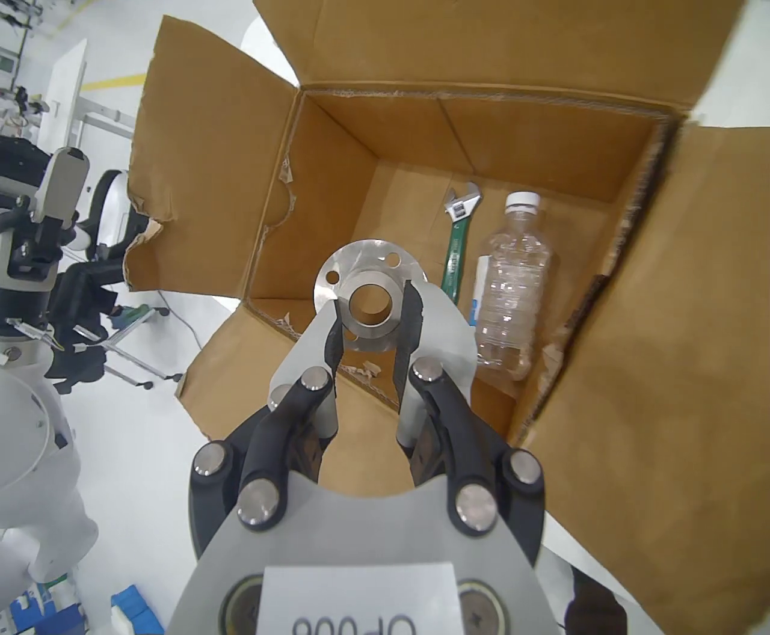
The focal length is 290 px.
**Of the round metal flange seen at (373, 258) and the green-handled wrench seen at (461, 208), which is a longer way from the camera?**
The green-handled wrench.

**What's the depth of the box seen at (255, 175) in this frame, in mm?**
About 295 mm.

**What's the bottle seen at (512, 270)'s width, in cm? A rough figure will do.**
About 6 cm.

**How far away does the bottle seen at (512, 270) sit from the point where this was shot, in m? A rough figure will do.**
About 0.27 m.

